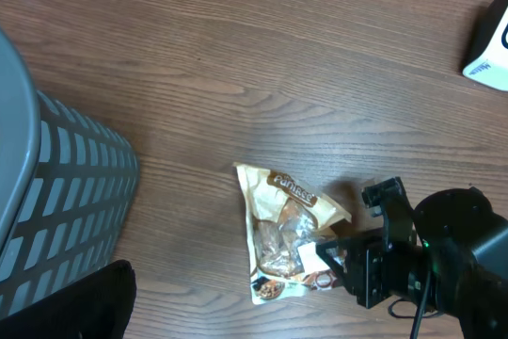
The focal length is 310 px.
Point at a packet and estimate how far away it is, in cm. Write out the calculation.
Position in the image: (292, 213)
Endpoints: (290, 177), (306, 293)
Size in pixels = sqrt((306 - 290)^2 + (293 - 177)^2) = 117 px
Real size ≈ 16.2 cm
Depth = focal length * real size / size in pixels = 310 * 16.2 / 117 = 42.9 cm
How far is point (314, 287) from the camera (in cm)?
40.9
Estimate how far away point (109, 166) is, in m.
0.29
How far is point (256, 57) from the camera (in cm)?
42.8
